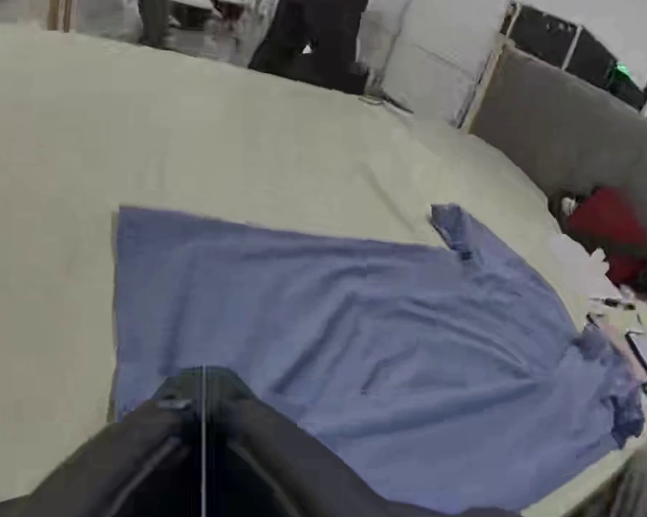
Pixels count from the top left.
Q1. what depth is the spot at pixel x=439, y=35 at
(Unit: cm)
A1. 292.6 cm.

Q2. The spot at pixel x=406, y=72 closer than the spot at pixel x=159, y=60?
A2. nope

Q3. How far is the spot at pixel x=16, y=362 from where the picture was taken? (Unit: cm)
A3. It's about 23.8 cm away.

Q4. Find the difference in distance from the camera, the spot at pixel x=287, y=154 versus the spot at pixel x=164, y=194. (Unit: cm)
A4. I'd say 23.5 cm.

Q5. Please tell me the depth of the spot at pixel x=49, y=459 as seen from the camera. (Unit: cm)
A5. The depth is 20.5 cm.

Q6. Between the spot at pixel x=406, y=72 and the spot at pixel x=439, y=35, how far is it? (Unit: cm)
A6. About 44.8 cm, straight-line.

Q7. What distance separates the spot at pixel x=287, y=154 from the spot at pixel x=49, y=459? (Unit: cm)
A7. Close to 60.5 cm.

